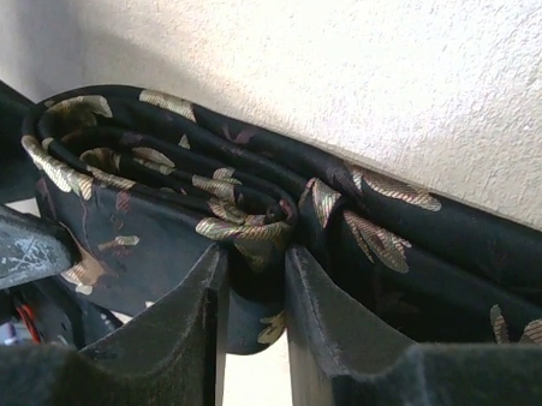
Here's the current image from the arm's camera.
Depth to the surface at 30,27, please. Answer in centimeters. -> About 23.1 centimetres from the camera.
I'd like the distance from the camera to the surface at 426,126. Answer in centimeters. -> 11.9 centimetres.
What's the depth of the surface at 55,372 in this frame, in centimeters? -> 3.5 centimetres.
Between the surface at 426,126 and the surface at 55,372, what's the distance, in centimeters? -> About 10.2 centimetres.
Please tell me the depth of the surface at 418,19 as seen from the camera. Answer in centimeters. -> Somewhere near 11.0 centimetres.
